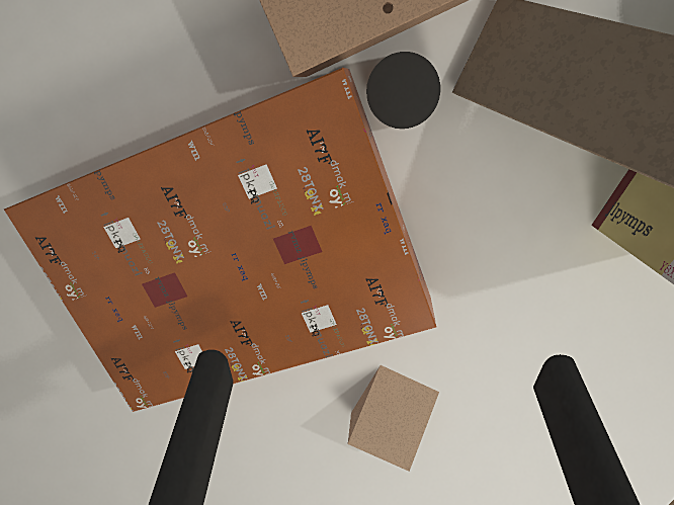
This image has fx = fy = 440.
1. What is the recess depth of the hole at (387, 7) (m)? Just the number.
0.004
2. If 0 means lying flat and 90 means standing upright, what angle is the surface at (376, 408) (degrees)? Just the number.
32
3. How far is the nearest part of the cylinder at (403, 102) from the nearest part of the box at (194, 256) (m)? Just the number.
0.005
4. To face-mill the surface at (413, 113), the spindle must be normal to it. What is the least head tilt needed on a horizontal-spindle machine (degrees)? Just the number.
90
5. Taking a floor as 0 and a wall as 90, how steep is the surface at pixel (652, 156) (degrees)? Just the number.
43
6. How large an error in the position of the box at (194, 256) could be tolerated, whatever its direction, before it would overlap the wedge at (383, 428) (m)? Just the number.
0.040
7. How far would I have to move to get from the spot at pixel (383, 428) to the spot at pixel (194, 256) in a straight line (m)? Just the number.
0.172
